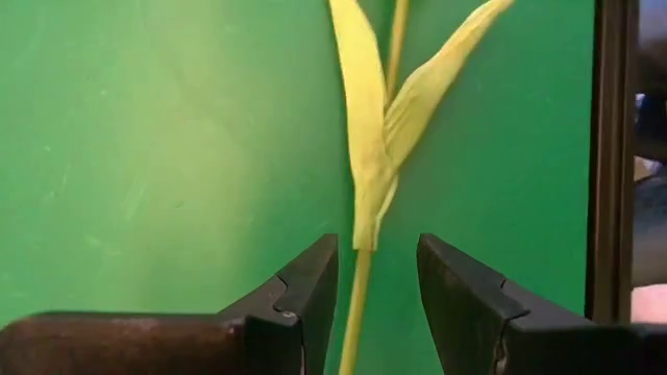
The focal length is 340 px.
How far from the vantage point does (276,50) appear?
124 millimetres

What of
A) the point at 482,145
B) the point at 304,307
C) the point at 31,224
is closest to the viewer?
the point at 304,307

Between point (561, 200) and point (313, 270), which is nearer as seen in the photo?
point (313, 270)

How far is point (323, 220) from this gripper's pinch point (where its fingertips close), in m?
0.024

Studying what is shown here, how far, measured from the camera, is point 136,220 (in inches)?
4.54

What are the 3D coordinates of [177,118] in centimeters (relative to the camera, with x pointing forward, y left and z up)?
(11.8, 5.5, 2.6)

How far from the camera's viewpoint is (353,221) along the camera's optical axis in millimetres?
128

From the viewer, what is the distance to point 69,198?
4.40 inches

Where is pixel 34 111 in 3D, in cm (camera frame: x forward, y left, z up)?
(11.0, 10.0, 2.7)

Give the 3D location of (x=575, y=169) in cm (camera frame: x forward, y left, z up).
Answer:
(14.7, -10.6, 1.0)

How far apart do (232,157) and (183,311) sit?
0.185 feet

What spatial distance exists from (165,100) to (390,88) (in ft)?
0.264

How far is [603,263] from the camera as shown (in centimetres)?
14.7

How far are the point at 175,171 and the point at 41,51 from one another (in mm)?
58

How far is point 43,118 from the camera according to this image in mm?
111

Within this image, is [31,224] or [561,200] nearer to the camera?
[31,224]

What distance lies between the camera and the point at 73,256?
0.366 feet

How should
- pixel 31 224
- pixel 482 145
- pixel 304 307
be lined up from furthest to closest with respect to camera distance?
pixel 482 145 → pixel 31 224 → pixel 304 307

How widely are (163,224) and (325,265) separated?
0.068 metres

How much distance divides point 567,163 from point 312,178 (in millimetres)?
113

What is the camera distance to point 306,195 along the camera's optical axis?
12.6cm

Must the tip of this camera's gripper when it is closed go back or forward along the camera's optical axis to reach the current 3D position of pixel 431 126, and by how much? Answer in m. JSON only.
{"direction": "forward", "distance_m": 0.025}

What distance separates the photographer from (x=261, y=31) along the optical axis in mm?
123

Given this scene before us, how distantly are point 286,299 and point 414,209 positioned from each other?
80 millimetres

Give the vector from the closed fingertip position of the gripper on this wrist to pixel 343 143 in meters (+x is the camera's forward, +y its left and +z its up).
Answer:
(0.019, 0.007, 0.038)

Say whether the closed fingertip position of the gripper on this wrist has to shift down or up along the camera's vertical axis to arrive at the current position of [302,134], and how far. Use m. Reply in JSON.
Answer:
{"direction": "up", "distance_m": 0.040}

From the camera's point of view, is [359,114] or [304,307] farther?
[359,114]
